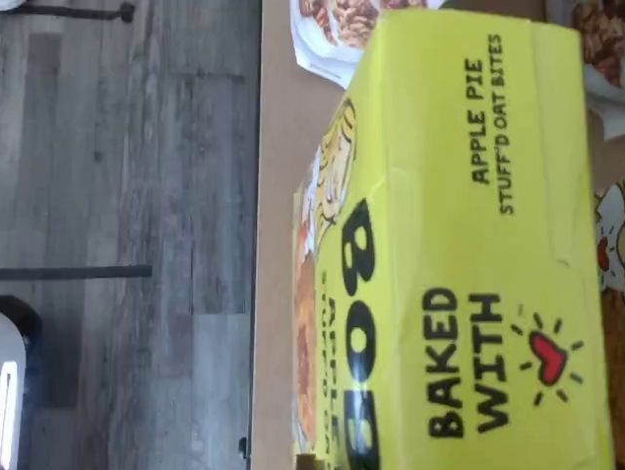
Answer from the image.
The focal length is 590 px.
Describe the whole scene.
A yellow snack box with black lettering and a red heart fills much of the right side, over a brown surface with other food-printed packaging around it. To the left is a floor of grey wood-look planks, with a few dark bars and part of a white and black object at the edge.
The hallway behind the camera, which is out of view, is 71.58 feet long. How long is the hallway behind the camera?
The hallway is 71.58 feet long.
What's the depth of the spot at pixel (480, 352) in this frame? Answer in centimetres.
Approx. 11.7 centimeters
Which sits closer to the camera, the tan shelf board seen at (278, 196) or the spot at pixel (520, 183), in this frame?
The spot at pixel (520, 183)
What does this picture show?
A bright yellow box of apple pie stuff'd oat bites is seen close up and turned on its side, with a grey wood-look floor to the left.
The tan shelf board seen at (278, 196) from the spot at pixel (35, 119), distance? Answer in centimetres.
Approx. 87.8 centimeters
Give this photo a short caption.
Yellow oat bites box above wood-look floor
